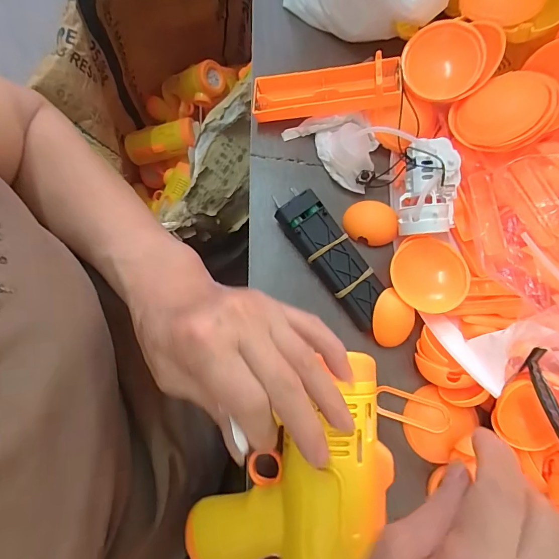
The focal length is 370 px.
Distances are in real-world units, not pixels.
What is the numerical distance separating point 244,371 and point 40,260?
0.358 feet

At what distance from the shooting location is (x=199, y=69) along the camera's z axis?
645 mm

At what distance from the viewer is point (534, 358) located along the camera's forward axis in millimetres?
229

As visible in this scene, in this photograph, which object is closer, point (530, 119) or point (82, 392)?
point (82, 392)

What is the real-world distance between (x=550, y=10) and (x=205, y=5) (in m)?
0.529

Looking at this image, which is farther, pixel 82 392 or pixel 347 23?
pixel 347 23

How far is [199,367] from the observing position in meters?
0.167

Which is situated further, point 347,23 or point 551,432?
point 347,23

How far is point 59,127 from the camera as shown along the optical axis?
26.2 centimetres

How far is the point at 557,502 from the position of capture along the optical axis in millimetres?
212

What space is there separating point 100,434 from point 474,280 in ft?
0.887

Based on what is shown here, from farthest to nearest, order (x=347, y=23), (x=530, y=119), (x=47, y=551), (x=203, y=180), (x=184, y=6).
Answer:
(x=184, y=6) → (x=203, y=180) → (x=347, y=23) → (x=530, y=119) → (x=47, y=551)

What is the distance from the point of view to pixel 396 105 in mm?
276

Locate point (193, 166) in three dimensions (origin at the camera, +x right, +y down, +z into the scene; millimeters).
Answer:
(-97, -128, 418)

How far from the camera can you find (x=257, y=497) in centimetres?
23.7

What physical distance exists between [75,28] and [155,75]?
292mm

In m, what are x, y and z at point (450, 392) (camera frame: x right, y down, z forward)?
(0.119, 0.079, 0.256)

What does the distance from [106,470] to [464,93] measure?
0.332m

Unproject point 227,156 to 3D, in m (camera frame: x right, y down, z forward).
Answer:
(-0.062, -0.148, 0.442)

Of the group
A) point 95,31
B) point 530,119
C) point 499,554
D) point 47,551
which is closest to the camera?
point 499,554

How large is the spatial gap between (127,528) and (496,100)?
0.369 m

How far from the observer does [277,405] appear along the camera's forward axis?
0.172 meters

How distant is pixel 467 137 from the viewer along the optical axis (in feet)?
0.854
